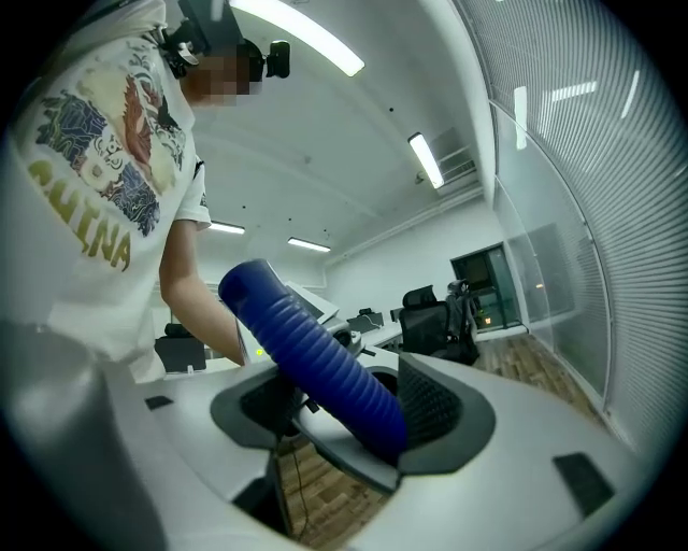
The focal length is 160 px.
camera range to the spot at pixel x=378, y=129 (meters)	2.144
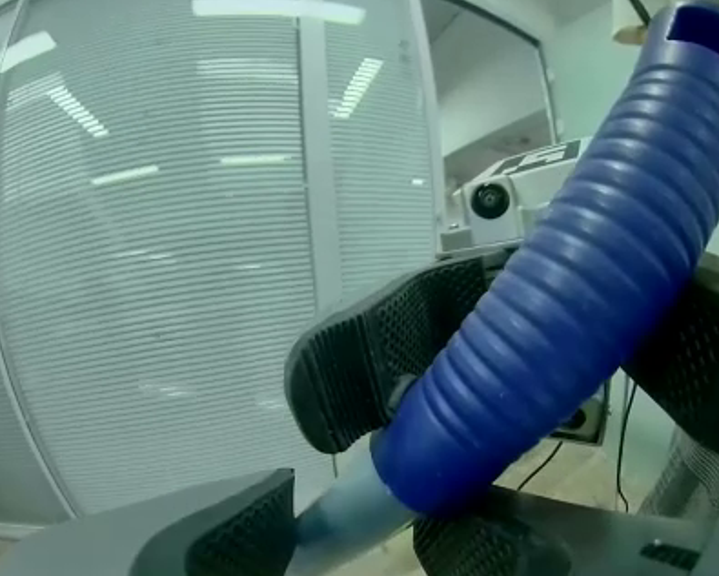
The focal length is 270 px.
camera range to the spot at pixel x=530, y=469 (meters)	1.143
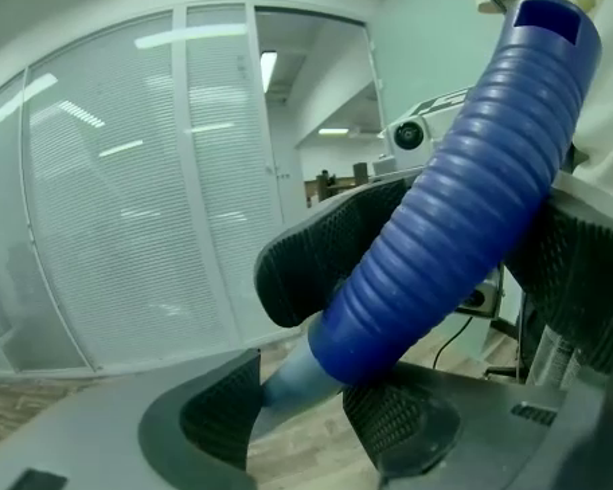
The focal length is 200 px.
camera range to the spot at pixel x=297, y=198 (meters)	5.027
